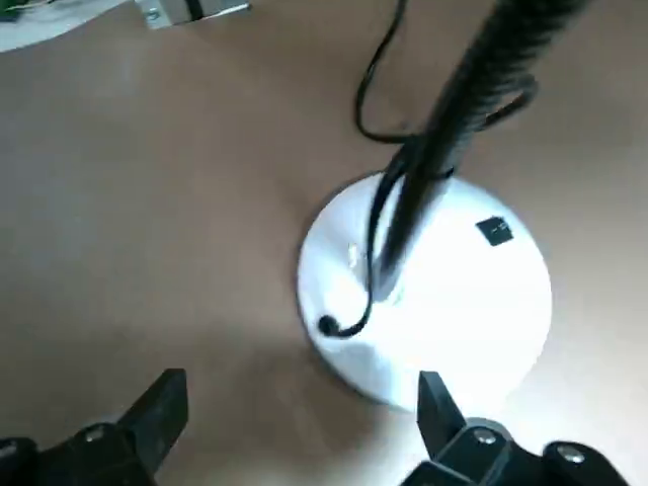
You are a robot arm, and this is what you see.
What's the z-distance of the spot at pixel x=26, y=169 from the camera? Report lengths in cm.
24.7

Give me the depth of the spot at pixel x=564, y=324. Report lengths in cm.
22.0

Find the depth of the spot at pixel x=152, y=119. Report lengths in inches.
10.4

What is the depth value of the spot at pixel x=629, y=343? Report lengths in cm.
21.7

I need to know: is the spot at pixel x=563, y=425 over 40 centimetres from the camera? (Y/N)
N

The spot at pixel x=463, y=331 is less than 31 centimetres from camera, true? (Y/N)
Y

